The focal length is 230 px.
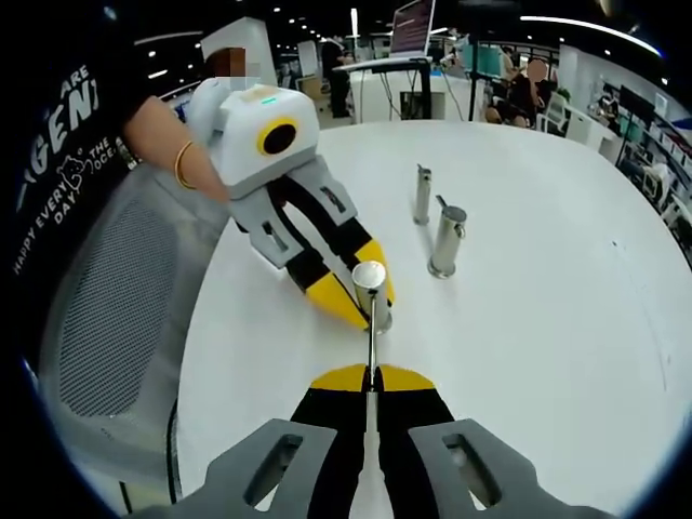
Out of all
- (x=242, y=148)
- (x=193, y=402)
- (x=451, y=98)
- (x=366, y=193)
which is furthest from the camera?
(x=451, y=98)

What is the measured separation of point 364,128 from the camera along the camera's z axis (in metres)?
0.477

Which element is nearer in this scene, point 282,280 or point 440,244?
point 440,244

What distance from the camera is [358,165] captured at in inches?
13.61

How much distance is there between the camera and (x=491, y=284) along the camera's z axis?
0.185m

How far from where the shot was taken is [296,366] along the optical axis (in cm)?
16.0

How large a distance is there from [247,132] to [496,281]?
0.739 ft

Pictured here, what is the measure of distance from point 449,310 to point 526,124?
2200 mm

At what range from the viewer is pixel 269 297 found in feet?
0.667

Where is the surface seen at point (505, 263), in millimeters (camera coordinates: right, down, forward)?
(146, -1, 197)

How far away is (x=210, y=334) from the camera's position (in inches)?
7.17

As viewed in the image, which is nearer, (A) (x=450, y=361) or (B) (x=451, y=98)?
(A) (x=450, y=361)

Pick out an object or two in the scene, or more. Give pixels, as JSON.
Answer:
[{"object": "cotter pin", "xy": [374, 332]}]

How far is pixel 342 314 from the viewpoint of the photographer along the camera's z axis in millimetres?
145

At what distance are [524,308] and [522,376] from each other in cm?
6.3

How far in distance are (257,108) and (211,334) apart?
199mm

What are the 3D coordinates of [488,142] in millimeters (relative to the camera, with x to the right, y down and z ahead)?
(279, -266, 391)

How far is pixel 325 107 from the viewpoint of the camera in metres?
3.634
